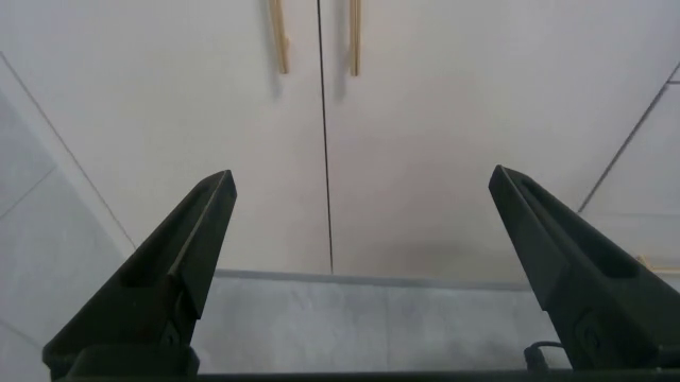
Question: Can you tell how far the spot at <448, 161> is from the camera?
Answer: 51.1 centimeters

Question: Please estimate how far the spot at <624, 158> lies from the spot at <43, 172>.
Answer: 87.9 centimeters

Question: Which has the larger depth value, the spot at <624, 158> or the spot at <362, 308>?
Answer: the spot at <362, 308>

